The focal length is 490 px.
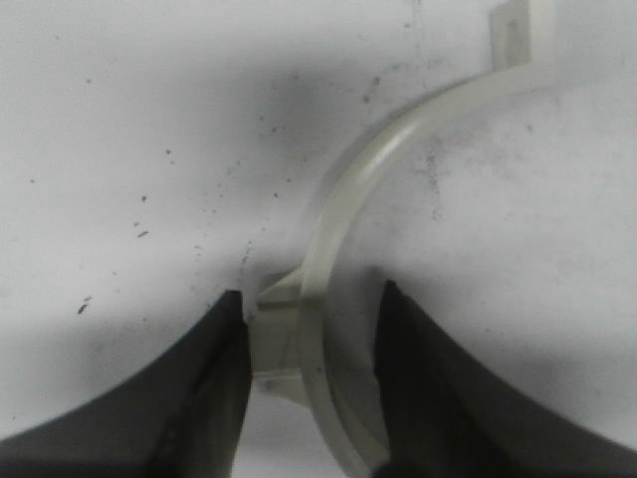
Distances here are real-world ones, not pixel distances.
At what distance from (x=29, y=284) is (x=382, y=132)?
101 mm

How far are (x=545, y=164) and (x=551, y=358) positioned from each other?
0.05 metres

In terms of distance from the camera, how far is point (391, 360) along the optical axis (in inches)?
4.58

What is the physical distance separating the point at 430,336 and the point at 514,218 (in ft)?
0.16

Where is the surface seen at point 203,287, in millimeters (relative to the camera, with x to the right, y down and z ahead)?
(-31, 19, 131)

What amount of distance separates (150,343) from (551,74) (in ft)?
0.41

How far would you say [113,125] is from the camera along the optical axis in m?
0.13

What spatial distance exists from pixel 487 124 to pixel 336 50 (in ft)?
0.14

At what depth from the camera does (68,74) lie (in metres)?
0.12

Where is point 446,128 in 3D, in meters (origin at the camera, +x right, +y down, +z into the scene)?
(0.033, -0.023, 0.127)

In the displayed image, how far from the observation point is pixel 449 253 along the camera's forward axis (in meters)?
0.13

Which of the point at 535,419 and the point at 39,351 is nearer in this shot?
the point at 535,419

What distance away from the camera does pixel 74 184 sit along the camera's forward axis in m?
0.13

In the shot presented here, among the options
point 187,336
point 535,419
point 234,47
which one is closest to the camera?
point 535,419

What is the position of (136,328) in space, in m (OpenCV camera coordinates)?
(-0.049, 0.030, 0.132)

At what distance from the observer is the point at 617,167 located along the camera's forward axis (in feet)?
0.42

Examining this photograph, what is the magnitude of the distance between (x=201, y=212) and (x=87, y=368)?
0.05 metres

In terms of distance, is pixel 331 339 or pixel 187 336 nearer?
pixel 187 336

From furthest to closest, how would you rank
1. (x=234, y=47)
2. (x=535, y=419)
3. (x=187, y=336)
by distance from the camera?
1. (x=234, y=47)
2. (x=187, y=336)
3. (x=535, y=419)

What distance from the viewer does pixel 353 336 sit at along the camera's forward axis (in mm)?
133

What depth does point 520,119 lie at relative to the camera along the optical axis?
12.7 centimetres

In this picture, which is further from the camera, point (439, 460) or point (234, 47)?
point (234, 47)

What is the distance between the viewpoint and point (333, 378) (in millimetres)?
134
